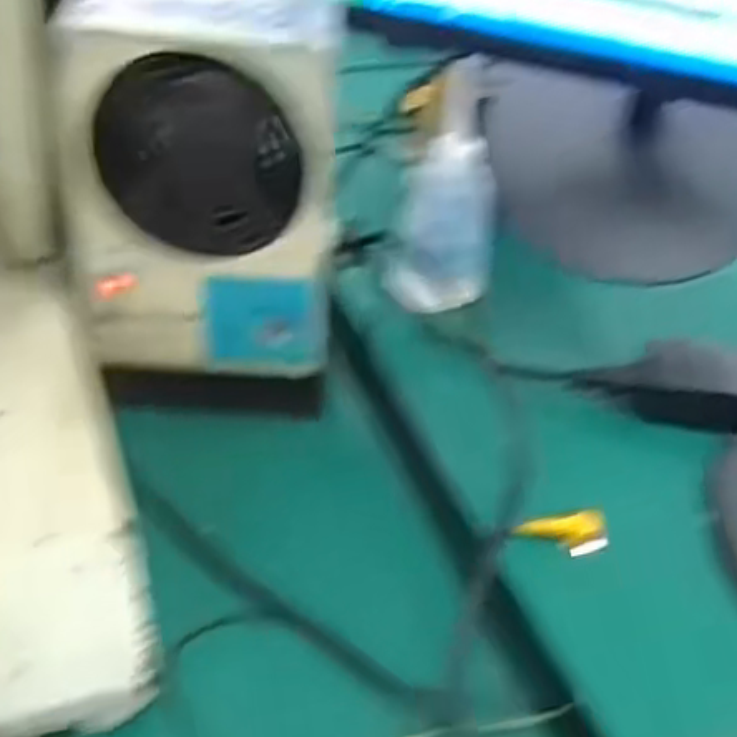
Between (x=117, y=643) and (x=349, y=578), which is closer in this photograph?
(x=117, y=643)

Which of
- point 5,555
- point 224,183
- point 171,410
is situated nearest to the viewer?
point 5,555

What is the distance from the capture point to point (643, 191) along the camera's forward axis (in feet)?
2.269

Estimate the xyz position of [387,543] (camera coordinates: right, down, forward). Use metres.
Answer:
(0.011, 0.097, 0.580)

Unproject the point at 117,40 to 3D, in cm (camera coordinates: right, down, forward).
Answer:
(-12.8, -16.7, 54.8)

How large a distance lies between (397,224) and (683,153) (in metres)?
0.191

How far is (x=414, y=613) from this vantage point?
0.536m

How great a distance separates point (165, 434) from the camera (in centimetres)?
64.9

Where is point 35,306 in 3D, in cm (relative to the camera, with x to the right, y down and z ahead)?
(-19.4, -3.6, 62.6)

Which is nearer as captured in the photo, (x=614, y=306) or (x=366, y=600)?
(x=366, y=600)

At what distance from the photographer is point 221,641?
52.1 centimetres

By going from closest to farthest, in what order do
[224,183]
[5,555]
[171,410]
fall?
[5,555], [224,183], [171,410]

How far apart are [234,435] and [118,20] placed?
0.248 m

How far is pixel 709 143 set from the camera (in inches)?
25.81

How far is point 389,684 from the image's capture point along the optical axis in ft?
1.653

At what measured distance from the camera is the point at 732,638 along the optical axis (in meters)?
0.600

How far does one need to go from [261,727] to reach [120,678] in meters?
0.070

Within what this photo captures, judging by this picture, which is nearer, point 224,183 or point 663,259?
point 224,183

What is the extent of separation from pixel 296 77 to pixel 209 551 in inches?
10.10

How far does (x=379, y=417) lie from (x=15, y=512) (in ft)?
0.839

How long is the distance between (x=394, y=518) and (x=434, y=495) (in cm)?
3.1

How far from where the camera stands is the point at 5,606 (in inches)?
18.18

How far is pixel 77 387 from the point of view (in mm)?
573
